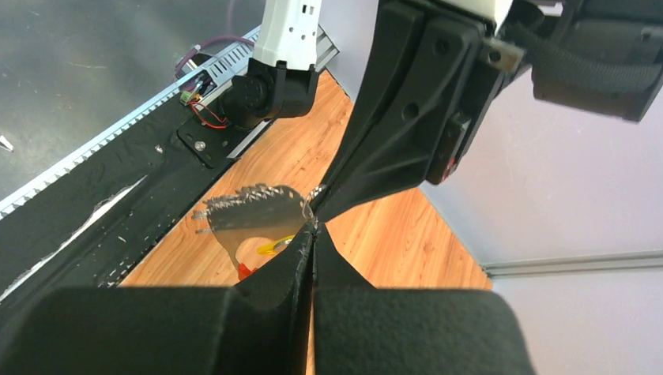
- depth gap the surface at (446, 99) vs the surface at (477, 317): 14.6 cm
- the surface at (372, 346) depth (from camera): 3.0 cm
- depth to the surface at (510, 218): 81.9 cm
